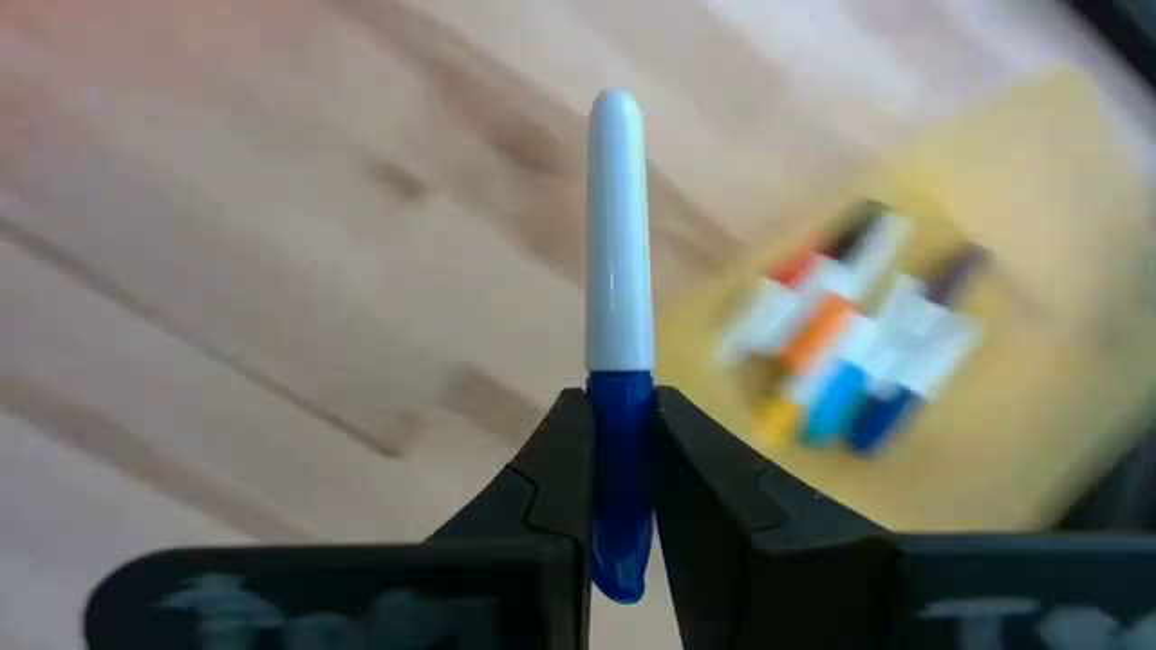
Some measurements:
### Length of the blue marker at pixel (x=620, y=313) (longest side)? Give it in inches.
approx. 3 inches

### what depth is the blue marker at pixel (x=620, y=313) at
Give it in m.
approx. 0.10 metres

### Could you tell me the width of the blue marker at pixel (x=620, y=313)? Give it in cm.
approx. 1 centimetre

